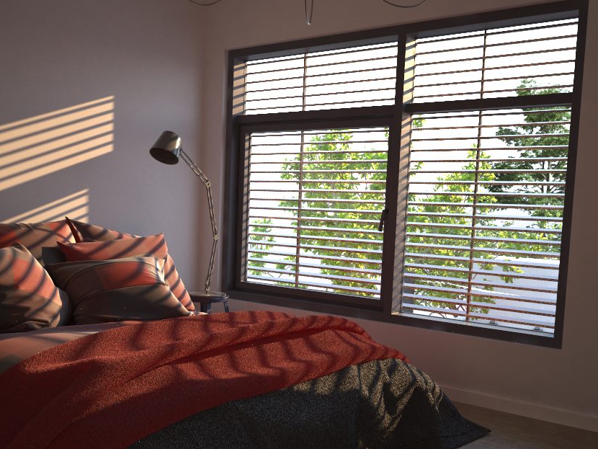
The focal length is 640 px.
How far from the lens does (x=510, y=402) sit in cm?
368

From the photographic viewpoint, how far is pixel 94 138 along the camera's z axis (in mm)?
4330

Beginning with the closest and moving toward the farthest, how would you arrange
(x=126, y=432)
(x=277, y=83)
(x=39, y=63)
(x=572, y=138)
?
(x=126, y=432)
(x=572, y=138)
(x=39, y=63)
(x=277, y=83)

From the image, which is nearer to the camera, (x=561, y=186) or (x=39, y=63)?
(x=561, y=186)

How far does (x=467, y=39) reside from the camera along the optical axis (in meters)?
4.06

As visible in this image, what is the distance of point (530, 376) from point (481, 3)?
2.19m

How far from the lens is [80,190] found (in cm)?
426

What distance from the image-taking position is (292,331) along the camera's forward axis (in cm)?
289

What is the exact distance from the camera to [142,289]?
336 cm

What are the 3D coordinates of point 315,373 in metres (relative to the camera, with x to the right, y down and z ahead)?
(0.07, 0.62, 2.62)

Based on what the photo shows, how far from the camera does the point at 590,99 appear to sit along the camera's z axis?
347 centimetres

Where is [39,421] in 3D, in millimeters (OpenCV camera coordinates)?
(-780, 590, 1885)

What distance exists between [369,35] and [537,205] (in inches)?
62.1

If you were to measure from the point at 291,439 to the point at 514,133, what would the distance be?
8.10 feet

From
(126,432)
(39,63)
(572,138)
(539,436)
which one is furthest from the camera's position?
(39,63)

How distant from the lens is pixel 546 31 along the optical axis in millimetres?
3783

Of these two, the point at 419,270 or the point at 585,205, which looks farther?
the point at 419,270

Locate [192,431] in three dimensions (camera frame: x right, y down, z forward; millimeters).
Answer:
(-342, 661, 2003)

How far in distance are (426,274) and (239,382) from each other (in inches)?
87.4

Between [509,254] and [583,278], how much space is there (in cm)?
51

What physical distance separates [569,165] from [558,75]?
1.82 ft

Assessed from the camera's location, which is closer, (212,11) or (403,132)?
(403,132)

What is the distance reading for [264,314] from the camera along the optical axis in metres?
3.24
